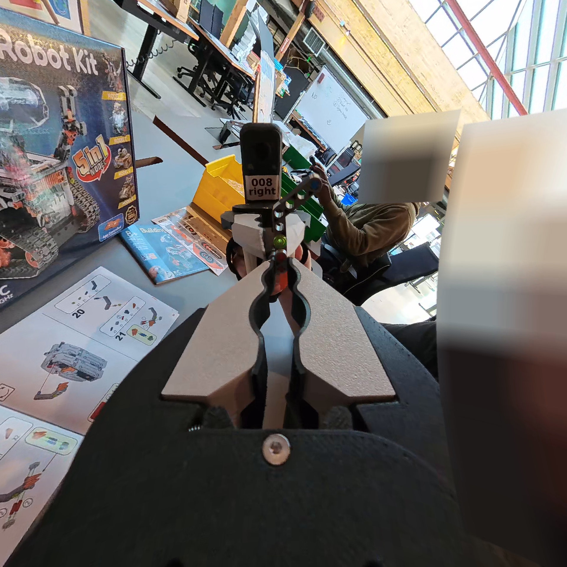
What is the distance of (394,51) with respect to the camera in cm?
495.2

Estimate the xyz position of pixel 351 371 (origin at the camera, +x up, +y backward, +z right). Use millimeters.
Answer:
(-26, -70, 20)

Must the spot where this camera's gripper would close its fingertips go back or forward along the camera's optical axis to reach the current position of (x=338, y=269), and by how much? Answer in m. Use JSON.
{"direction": "forward", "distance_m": 1.054}

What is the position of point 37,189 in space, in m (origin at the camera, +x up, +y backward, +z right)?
(0.090, -0.229, -0.236)

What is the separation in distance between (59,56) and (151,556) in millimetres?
355

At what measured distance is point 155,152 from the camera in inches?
24.62

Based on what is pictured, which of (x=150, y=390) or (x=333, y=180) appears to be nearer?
(x=150, y=390)

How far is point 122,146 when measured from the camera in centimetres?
32.1

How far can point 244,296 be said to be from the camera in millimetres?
102

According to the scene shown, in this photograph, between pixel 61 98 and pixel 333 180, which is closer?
pixel 61 98

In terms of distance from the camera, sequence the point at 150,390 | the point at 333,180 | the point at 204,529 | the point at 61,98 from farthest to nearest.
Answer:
1. the point at 333,180
2. the point at 61,98
3. the point at 150,390
4. the point at 204,529

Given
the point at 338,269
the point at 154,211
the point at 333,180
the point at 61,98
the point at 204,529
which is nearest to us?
the point at 204,529

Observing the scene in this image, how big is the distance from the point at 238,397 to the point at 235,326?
0.025 m

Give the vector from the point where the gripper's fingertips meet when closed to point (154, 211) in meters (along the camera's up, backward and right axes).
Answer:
(0.134, -0.332, -0.262)

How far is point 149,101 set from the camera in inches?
99.37

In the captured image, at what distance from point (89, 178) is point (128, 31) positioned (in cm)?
504.0

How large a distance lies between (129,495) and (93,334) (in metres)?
0.309

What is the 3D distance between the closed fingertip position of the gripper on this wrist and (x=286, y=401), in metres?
0.336

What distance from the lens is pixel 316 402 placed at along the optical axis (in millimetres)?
71

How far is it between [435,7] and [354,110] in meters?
4.051

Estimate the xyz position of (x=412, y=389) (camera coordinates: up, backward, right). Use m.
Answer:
(-0.029, -0.065, 0.035)

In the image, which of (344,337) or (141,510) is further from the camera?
(344,337)

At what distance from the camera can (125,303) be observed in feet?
1.083

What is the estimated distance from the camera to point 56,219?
0.257 meters

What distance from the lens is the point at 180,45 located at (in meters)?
4.668

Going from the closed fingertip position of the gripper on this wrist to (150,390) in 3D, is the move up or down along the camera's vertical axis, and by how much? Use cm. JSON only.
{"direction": "down", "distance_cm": 4.4}

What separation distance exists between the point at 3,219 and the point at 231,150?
101.5 cm
